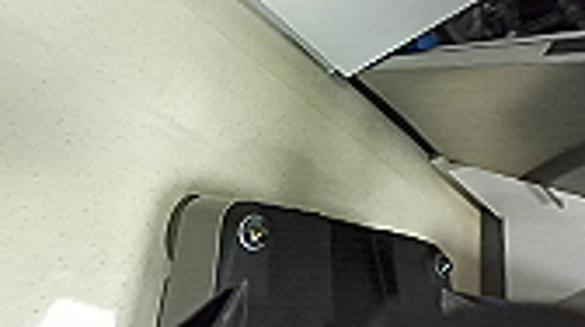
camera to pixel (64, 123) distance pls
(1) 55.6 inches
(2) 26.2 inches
2
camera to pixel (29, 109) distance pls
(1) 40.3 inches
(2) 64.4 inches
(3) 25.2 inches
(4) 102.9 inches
3
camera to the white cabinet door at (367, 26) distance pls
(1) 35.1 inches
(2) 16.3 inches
1
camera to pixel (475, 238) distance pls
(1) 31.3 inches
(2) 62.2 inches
2
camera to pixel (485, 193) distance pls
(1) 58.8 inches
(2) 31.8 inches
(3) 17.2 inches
1
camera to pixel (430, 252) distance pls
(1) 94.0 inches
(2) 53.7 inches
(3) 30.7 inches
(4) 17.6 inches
3
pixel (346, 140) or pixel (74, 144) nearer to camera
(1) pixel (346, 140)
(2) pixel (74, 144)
2
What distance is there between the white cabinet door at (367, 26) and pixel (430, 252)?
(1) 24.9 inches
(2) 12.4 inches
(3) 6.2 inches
1
